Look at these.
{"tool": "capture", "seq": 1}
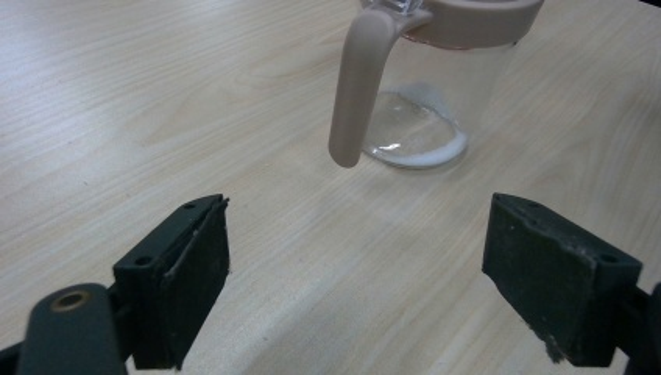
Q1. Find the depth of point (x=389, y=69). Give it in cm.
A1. About 15.8 centimetres.

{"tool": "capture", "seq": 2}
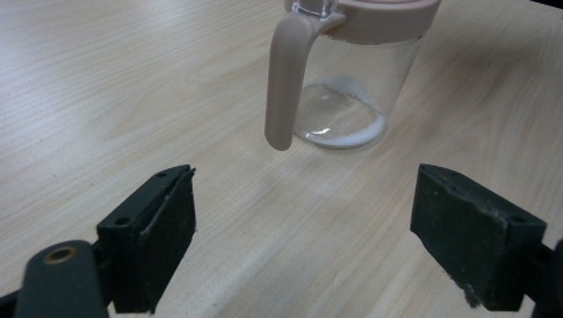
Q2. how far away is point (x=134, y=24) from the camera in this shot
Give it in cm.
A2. Somewhere near 29.7 centimetres.

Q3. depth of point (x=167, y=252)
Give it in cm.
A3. I'd estimate 7.7 centimetres.

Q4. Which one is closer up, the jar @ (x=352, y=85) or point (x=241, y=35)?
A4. It's the jar @ (x=352, y=85).

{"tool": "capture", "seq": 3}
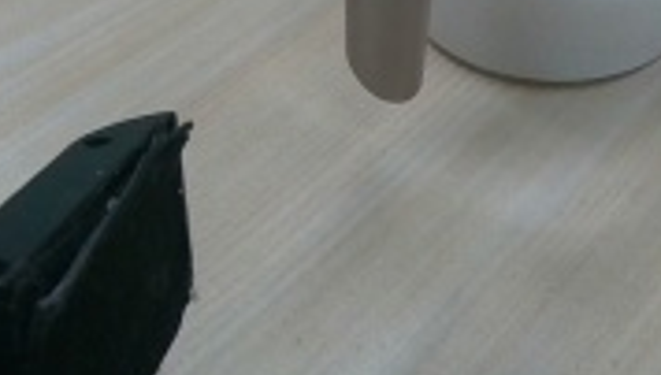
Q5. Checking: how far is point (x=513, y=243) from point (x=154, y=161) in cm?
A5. About 9.7 centimetres apart.

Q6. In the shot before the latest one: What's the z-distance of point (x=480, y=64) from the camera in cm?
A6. Roughly 28.4 centimetres.

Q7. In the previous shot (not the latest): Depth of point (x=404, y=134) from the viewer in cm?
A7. Approximately 21.1 centimetres.

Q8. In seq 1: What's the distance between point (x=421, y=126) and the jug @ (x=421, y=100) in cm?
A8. 1.7 centimetres or so.

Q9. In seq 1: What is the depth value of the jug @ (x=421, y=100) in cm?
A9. The camera is 16.6 centimetres from the jug @ (x=421, y=100).

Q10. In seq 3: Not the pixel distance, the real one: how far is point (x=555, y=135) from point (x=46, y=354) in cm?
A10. Just about 13.6 centimetres.

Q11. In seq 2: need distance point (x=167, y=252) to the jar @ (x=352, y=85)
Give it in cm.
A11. They're about 12.8 centimetres apart.

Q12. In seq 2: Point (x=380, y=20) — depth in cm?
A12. Its depth is about 12.8 centimetres.

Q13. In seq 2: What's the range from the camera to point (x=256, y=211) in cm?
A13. 16.3 centimetres or so.

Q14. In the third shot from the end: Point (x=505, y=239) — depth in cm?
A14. 8.1 centimetres from the camera.

